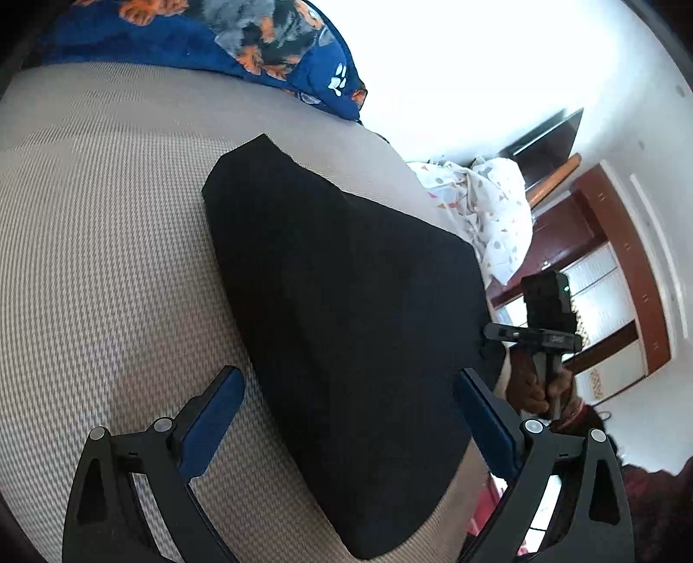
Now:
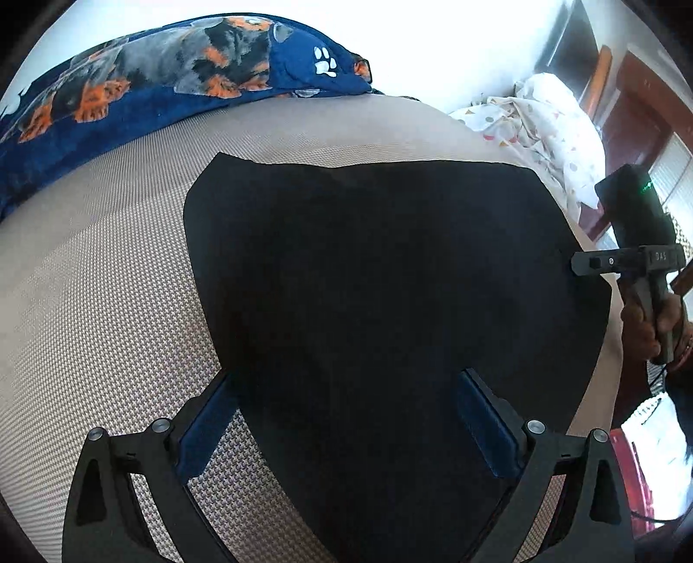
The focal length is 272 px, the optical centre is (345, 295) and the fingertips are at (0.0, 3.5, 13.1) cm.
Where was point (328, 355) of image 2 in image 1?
[327, 356]
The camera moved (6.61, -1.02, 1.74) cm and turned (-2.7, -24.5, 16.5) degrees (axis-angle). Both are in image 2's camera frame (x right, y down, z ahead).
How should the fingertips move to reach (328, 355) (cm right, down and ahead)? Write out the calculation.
In image 1: (327, 356)
Lens distortion: small
Corrected for the turn = (327, 356) rotated by (2.7, 24.5, -16.5) degrees = (464, 332)
Parallax in x = 464 - 328 = 136 px
Pixels from centre = 464 - 345 = 119 px
Depth = (focal length * move right - pixels from centre * move ahead) / parallax = (272 * 6.61 - 119 * 1.74) / 136 = (1797.92 - 207.06) / 136 = 1590.86 / 136 = 11.7 cm
Right of the camera = (x - centre x) * depth / focal length = (328 - 345) * 11.7 / 272 = -0.7 cm
Down from the camera = (y - centre y) * depth / focal length = (355 - 295) * 11.7 / 272 = 2.6 cm
Offset = (right, down, depth) - fingertips = (-0.7, 2.6, 11.7) - (0.0, 3.5, 13.1) = (-0.7, -0.9, -1.4) cm
If I closed now, would that point be between the fingertips? maybe
